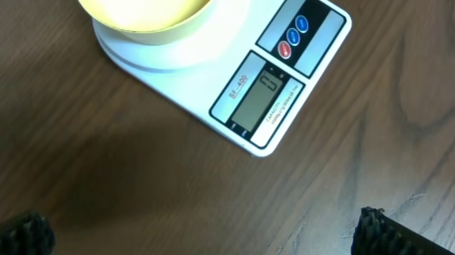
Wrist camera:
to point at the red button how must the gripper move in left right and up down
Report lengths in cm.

6.8 centimeters right, 0.4 centimeters up

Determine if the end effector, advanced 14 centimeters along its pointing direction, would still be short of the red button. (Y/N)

Y

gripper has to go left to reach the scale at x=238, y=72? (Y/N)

N

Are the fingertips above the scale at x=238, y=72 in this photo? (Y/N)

N

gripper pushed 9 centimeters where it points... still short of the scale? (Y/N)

Y

